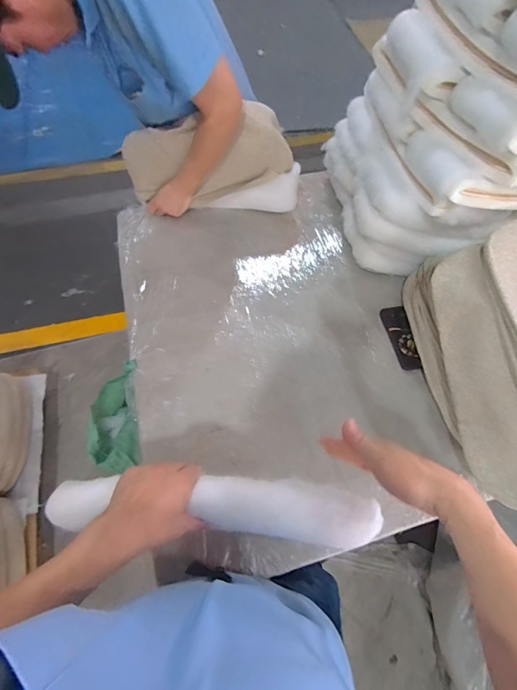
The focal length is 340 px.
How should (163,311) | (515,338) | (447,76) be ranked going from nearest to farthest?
(515,338)
(447,76)
(163,311)

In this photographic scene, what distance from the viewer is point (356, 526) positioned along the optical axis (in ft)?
1.469

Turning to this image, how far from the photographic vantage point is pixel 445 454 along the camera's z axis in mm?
683

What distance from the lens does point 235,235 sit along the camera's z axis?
0.973m

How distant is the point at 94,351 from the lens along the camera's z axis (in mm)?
1678

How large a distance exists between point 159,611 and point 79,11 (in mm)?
920

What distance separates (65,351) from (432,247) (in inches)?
64.74

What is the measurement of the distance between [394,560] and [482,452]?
860 mm

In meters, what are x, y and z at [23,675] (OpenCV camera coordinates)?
(-0.140, 0.196, 0.202)

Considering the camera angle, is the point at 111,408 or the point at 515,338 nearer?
the point at 515,338

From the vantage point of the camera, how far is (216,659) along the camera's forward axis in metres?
0.233

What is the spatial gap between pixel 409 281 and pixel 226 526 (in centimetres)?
69.2

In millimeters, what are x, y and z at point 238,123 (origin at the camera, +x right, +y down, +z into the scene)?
(-48, -519, 797)

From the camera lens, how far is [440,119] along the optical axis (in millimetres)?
645

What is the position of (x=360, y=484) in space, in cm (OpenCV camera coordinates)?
(19.7, 27.0, 65.8)

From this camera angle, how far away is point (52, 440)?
4.529ft

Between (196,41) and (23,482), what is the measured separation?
4.645ft

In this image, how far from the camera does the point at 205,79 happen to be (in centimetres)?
65.7

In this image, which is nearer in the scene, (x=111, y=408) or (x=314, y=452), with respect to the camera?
(x=314, y=452)

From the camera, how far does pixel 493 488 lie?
1.842 ft

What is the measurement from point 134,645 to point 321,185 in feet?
3.644

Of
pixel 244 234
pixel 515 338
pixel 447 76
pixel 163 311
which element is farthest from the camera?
pixel 244 234

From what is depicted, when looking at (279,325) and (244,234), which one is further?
(244,234)
